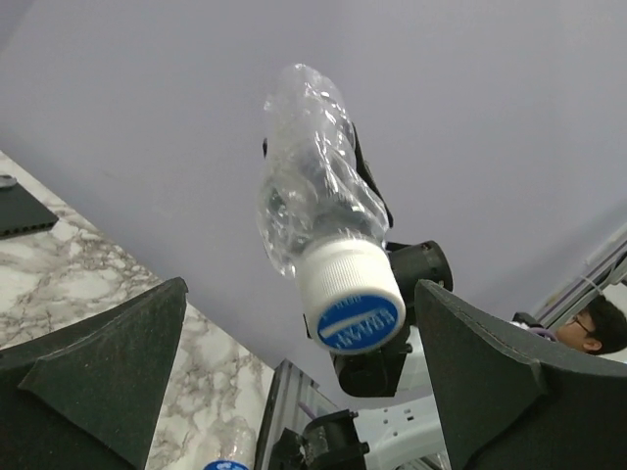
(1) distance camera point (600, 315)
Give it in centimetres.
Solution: 139.6 cm, roughly.
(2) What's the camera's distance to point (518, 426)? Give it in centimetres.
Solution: Its depth is about 7.4 cm.
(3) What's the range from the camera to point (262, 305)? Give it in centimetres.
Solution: It's about 74.6 cm away.
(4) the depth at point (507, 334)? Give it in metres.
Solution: The camera is 0.091 m from point (507, 334).
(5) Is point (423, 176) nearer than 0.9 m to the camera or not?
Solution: Yes.
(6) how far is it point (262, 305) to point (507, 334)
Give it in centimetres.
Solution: The distance is about 68.1 cm.
